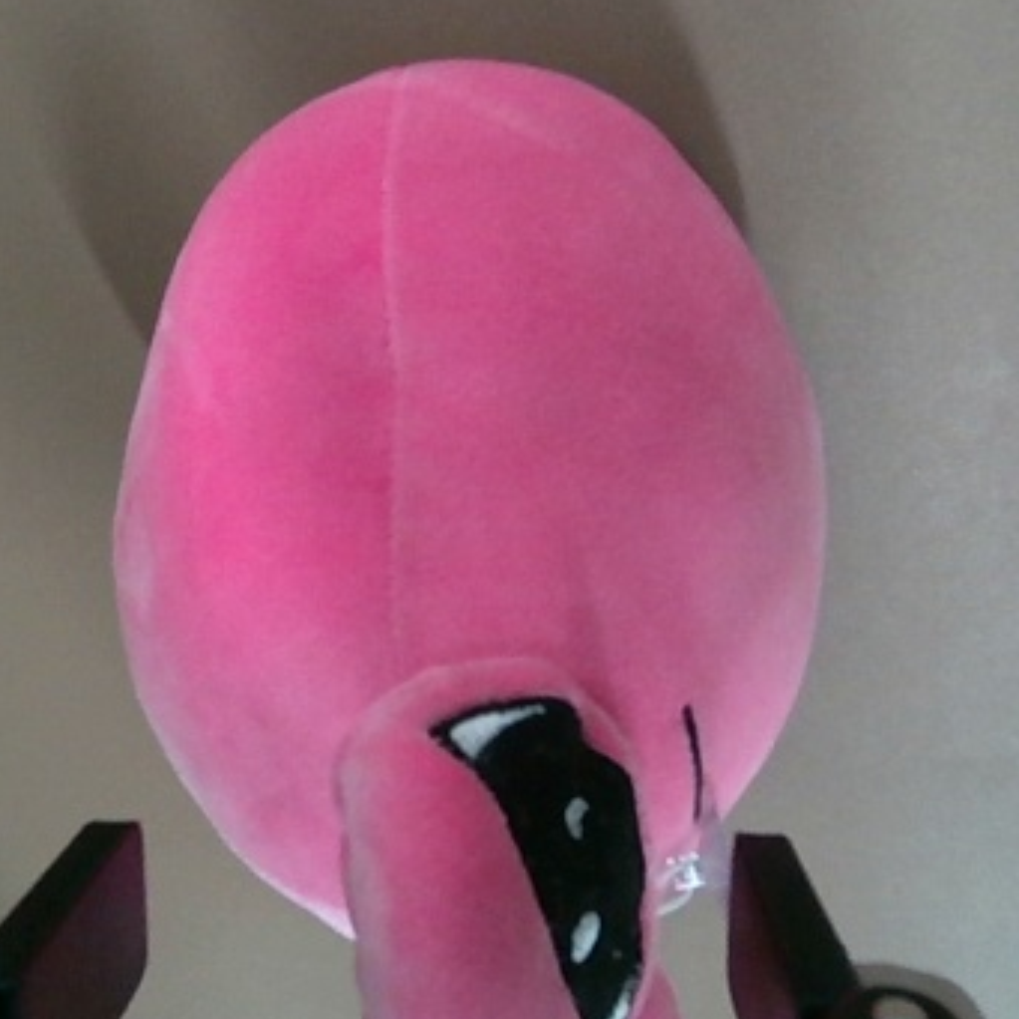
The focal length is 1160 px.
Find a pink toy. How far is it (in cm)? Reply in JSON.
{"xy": [470, 533], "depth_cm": 16.6}
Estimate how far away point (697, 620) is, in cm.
17.9
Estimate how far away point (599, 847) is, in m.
0.14
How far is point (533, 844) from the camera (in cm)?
13.6
